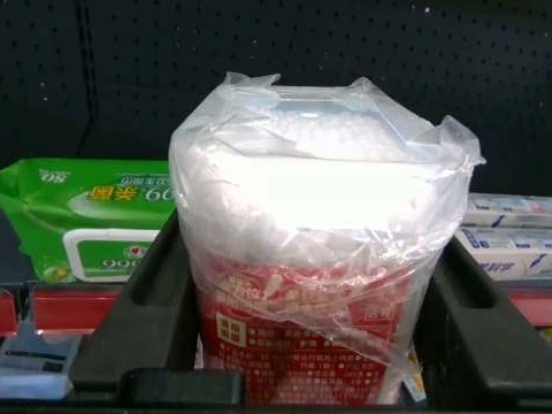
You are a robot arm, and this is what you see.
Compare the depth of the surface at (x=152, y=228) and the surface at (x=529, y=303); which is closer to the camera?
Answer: surface at (x=152, y=228)
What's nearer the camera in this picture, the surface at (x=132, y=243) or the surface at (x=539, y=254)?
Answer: surface at (x=132, y=243)
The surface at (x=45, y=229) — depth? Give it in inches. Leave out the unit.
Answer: 9.3
